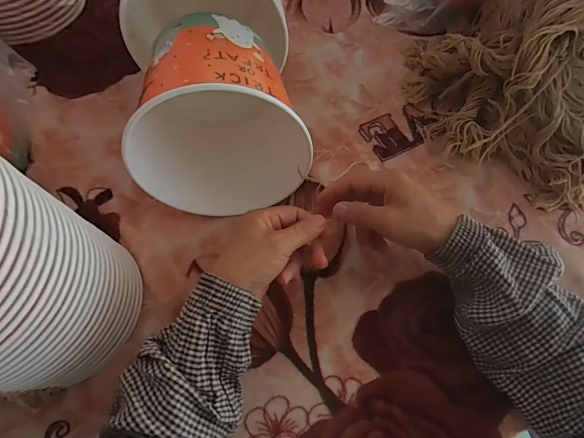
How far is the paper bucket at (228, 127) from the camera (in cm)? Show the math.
Edges: (216, 14), (216, 216)
True size: about 20.1 cm
Apparent size = 216 - 14 = 202 px
Focal length: about 360 px
Depth = focal length * true size / apparent size = 360 * 20.1 / 202 = 35.8 cm
